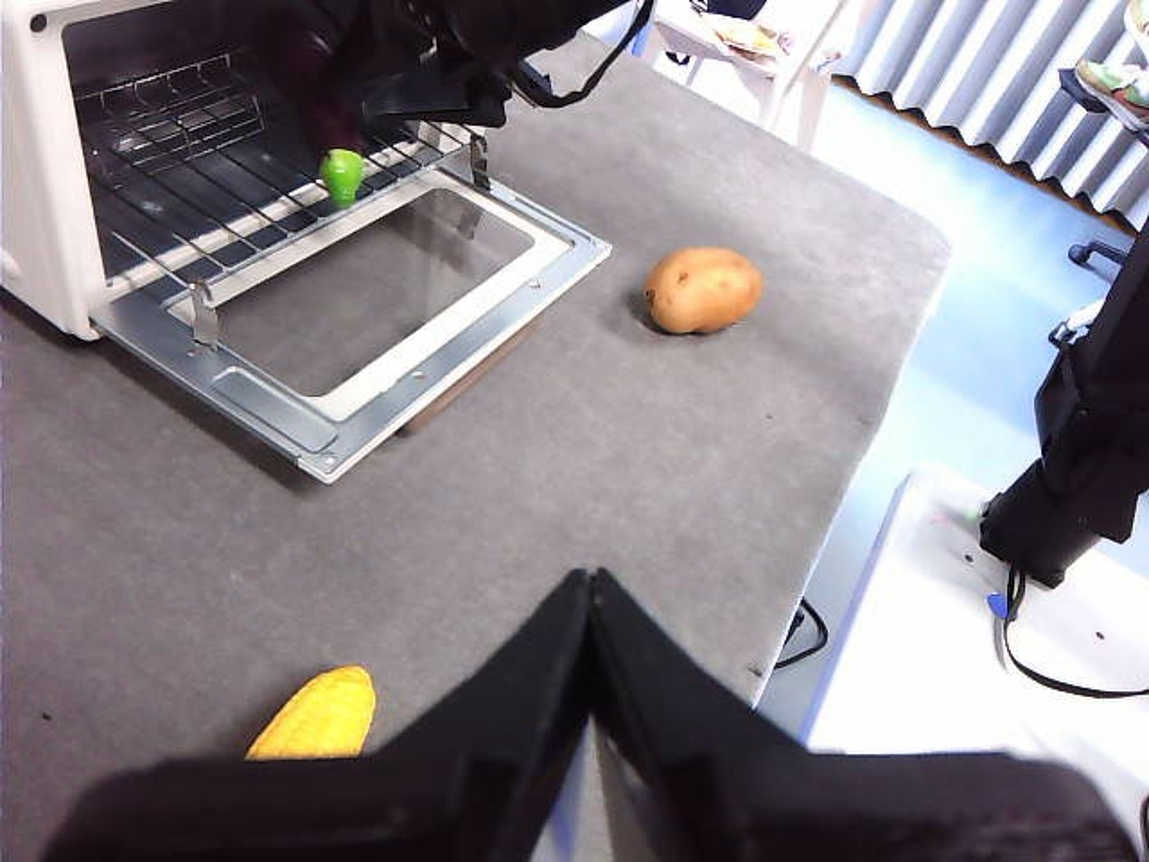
Question: With the eggplant as the goal, is the required motion of the brown potato to the left or to the right in the image?
1. right
2. left
Answer: 2.

Question: Compared with 10 centimeters, is the brown potato wider?
1. No
2. Yes
Answer: 1.

